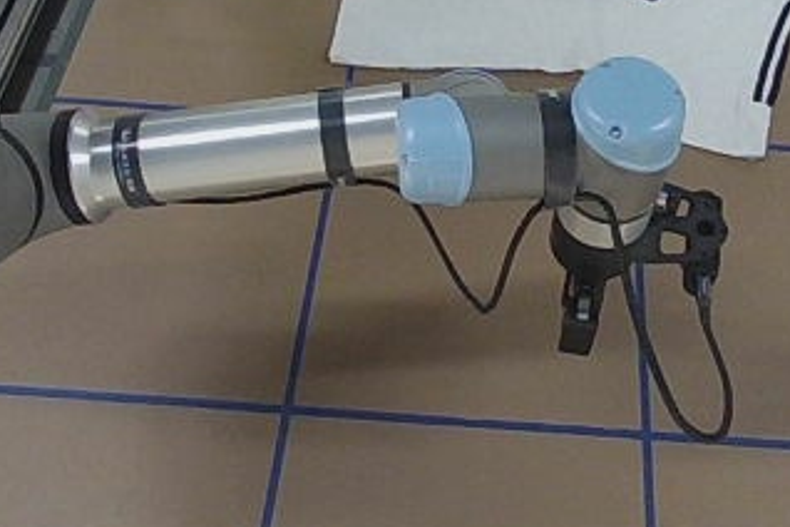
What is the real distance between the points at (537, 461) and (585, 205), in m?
0.443
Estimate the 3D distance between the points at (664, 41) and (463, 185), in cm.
80.4
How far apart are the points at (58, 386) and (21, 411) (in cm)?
4.5
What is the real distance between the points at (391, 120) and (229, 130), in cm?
12.8
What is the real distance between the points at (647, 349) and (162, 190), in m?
0.593
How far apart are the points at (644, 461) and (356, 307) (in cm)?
37.1
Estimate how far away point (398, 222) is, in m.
1.161
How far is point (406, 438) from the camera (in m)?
1.005
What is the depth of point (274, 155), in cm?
72.8
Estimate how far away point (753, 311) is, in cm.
109.1
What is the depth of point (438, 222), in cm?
116.0
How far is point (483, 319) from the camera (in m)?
1.087
